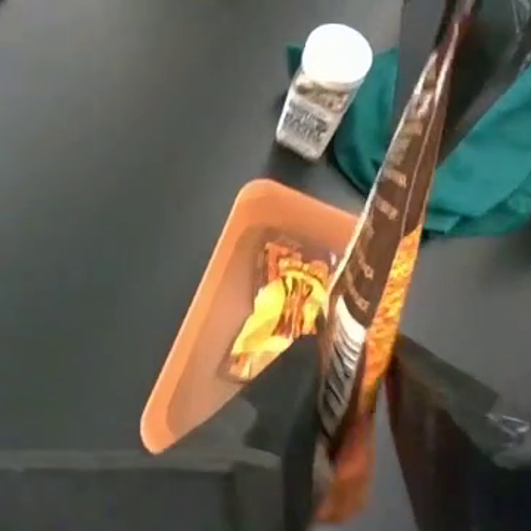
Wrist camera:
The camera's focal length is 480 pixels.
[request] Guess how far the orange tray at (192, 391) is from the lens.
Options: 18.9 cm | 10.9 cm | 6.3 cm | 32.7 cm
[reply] 32.7 cm
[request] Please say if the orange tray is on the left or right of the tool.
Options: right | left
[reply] left
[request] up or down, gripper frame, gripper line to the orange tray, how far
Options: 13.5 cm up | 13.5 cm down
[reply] 13.5 cm down
